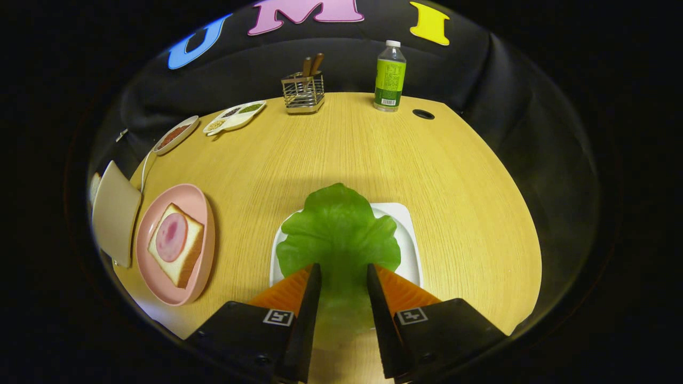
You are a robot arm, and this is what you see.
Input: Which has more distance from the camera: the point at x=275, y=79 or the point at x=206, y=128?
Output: The point at x=275, y=79.
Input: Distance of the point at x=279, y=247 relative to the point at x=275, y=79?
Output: 24.1in.
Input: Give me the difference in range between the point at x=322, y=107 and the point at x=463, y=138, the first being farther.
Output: 3.2in.
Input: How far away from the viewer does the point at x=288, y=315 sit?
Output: 2.5in.
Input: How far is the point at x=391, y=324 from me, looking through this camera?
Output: 2.5in.
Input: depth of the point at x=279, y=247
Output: 5.9in.
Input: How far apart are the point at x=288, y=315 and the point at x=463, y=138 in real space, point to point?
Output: 16.6in.
